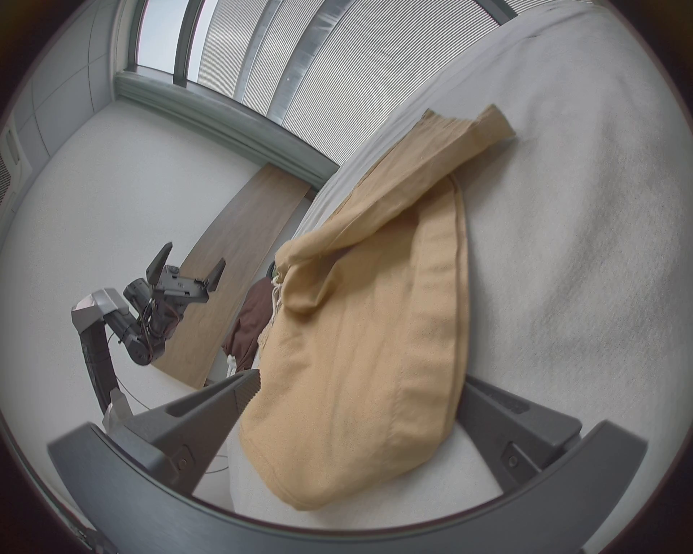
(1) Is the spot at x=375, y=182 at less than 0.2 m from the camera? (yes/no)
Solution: No
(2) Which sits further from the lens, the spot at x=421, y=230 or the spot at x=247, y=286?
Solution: The spot at x=247, y=286
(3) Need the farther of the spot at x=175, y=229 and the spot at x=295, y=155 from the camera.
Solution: The spot at x=295, y=155
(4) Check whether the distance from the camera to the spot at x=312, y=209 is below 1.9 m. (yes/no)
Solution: Yes
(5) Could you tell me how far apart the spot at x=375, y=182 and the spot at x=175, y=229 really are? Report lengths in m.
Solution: 1.203 m
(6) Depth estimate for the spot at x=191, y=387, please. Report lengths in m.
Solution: 0.662 m
